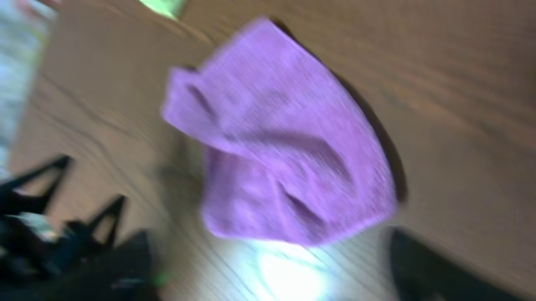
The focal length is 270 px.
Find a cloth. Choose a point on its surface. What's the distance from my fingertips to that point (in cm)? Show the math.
Where the fingertips would meet: at (264, 249), depth: about 9.5 cm
Cloth: at (300, 185), depth: about 30.4 cm
Ahead = object depth - fingertip depth = 30.4 - 9.5 = 20.9 cm
Right of the fingertips: about 3.9 cm
Down from the fingertips: about 0.5 cm
Distance = sqrt(ahead^2 + right^2 + down^2) = sqrt(20.9^2 + 3.9^2 + 0.5^2) = 21.3 cm
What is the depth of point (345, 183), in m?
0.28
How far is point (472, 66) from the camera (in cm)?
23.8
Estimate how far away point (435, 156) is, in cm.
24.7
